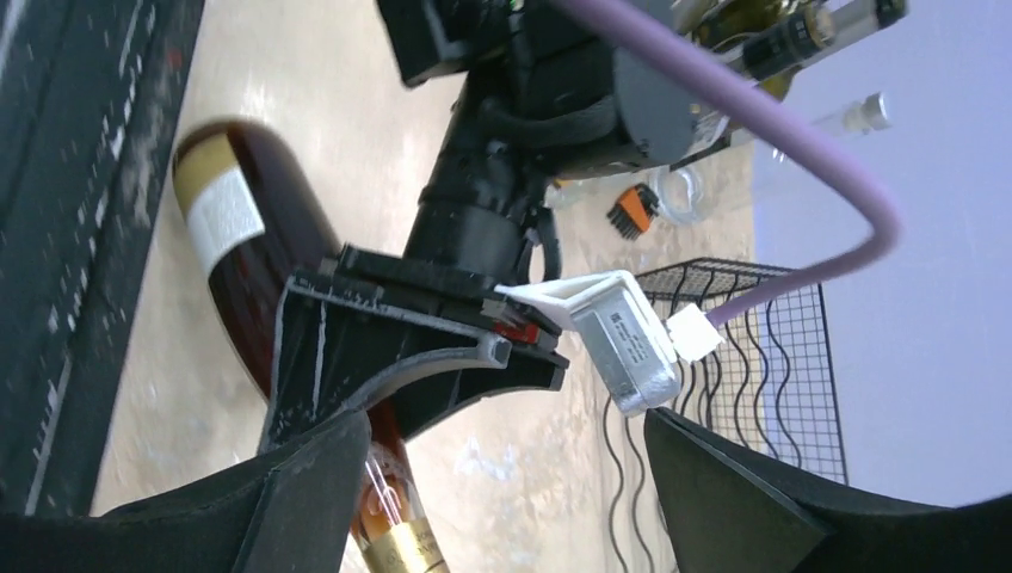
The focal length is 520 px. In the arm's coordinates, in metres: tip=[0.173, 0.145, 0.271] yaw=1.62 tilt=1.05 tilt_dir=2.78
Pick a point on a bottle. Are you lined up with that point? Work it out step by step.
Bottle: pixel (258, 226)
Where the gripper would land, going straight down: (289, 404)
Gap right in the picture ≈ -0.044 m
Gap up in the picture ≈ 0.093 m
Picture right, in the arm's axes = (cos(yaw), sin(yaw)) = (cos(1.62), sin(1.62)) = (-0.049, 0.999)
Picture up, in the arm's axes = (-sin(yaw), cos(yaw)) = (-0.999, -0.049)
Move = gap right × picture right + gap up × picture up = -0.044 × (-0.049, 0.999) + 0.093 × (-0.999, -0.049) = (-0.091, -0.049) m
Goal = tip + move = (0.173, 0.145) + (-0.091, -0.049) = (0.082, 0.096) m
Distance to move = √((-0.091)² + (-0.049)²) = 0.103 m
Lined up (within 0.02 m)? 0.103 ≥ 0.02, so no
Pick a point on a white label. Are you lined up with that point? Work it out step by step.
White label: pixel (222, 220)
Where the gripper would land, going straight down: (289, 404)
Gap right in the picture ≈ -0.060 m
Gap up in the picture ≈ 0.097 m
Picture right, in the arm's axes = (cos(yaw), sin(yaw)) = (cos(1.62), sin(1.62)) = (-0.049, 0.999)
Picture up, in the arm's axes = (-sin(yaw), cos(yaw)) = (-0.999, -0.049)
Move = gap right × picture right + gap up × picture up = -0.060 × (-0.049, 0.999) + 0.097 × (-0.999, -0.049) = (-0.094, -0.065) m
Goal = tip + move = (0.173, 0.145) + (-0.094, -0.065) = (0.079, 0.080) m
Distance to move = √((-0.094)² + (-0.065)²) = 0.114 m
Lined up (within 0.02 m)? 0.114 ≥ 0.02, so no
